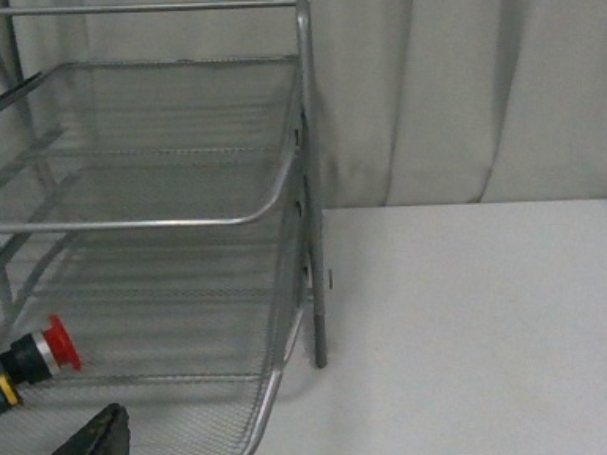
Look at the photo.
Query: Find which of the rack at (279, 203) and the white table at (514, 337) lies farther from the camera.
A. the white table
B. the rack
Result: A
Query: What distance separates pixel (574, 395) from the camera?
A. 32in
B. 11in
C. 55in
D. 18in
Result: D
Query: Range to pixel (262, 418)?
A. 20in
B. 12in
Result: B
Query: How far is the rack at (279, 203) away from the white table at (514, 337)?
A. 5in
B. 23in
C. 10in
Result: C
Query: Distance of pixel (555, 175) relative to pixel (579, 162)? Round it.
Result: 1in
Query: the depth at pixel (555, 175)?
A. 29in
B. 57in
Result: A
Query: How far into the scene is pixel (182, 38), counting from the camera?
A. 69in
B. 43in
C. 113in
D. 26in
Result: D
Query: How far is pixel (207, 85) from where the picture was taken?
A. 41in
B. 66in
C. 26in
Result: C
